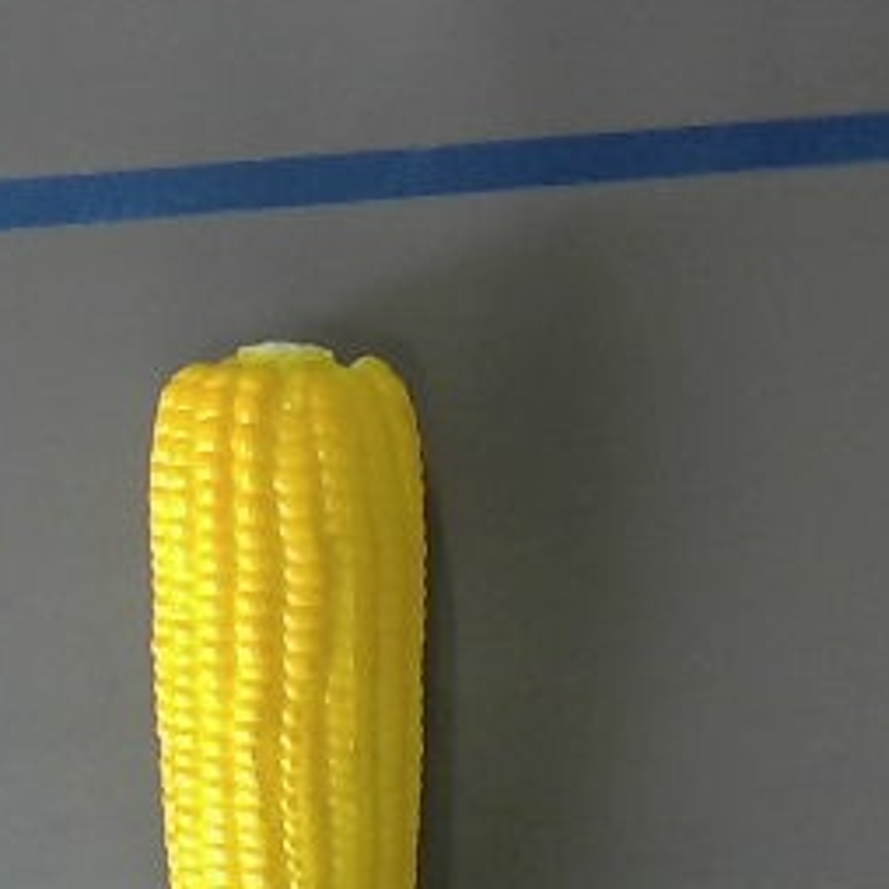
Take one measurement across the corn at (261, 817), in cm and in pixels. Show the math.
Real span: about 4.6 cm
Endpoints: (166, 817), (414, 817)
Apparent span = 414 - 166 = 248 px
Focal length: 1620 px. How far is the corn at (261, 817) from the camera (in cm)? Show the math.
Depth = focal length * real span / apparent span = 1620 * 4.6 / 248 = 30.0 cm
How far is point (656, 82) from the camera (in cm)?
32.2
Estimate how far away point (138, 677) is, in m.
0.334
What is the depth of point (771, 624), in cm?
33.5
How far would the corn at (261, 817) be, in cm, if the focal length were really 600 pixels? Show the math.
Depth = focal length * real span / apparent span = 600 * 4.6 / 248 = 11.1 cm
